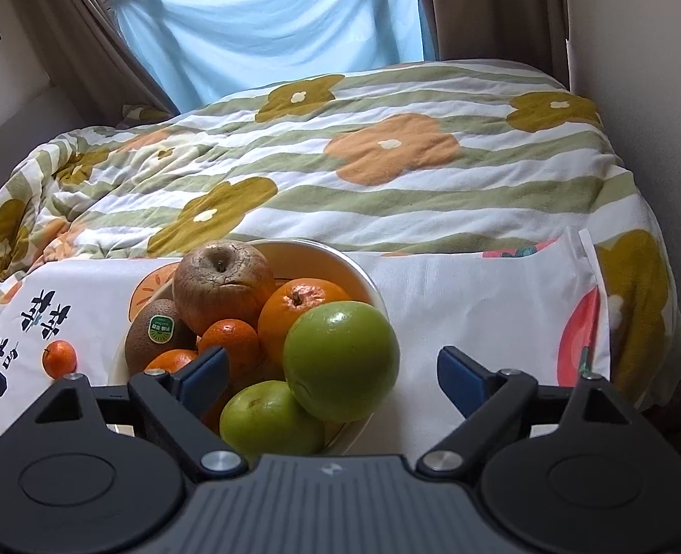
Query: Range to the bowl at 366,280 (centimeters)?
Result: 23.4
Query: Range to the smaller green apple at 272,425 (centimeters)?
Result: 16.4
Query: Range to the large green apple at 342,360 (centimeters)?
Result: 15.1
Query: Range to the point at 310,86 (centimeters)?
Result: 106.2
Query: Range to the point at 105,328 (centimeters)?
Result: 31.8
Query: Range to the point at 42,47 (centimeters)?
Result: 113.2
